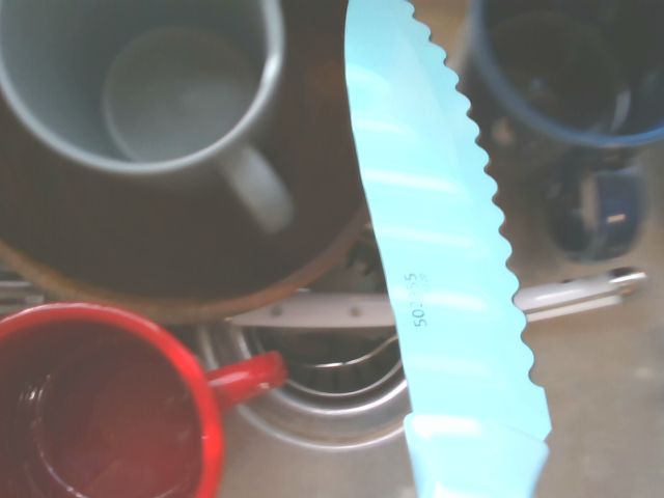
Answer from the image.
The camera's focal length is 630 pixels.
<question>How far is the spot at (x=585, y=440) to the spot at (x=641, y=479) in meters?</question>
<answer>Taking depth into account, the spot at (x=585, y=440) and the spot at (x=641, y=479) are 0.028 meters apart.</answer>
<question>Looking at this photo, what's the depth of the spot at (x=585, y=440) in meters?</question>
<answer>The image puts the spot at (x=585, y=440) at a depth of 0.264 meters.</answer>
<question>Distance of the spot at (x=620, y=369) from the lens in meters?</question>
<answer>Looking through the camera, the spot at (x=620, y=369) is about 0.268 meters away.</answer>
